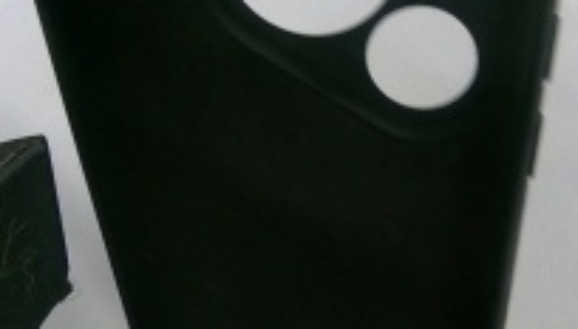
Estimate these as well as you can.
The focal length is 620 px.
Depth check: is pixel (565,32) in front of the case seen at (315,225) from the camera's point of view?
no
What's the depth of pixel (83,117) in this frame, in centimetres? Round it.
Roughly 11 cm from the viewpoint.
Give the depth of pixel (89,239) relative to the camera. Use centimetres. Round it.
About 26 cm.
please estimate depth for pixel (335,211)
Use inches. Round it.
I'd estimate 4 in.
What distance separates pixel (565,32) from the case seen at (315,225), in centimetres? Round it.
I'd say 19 cm.
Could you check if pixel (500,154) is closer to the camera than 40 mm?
no
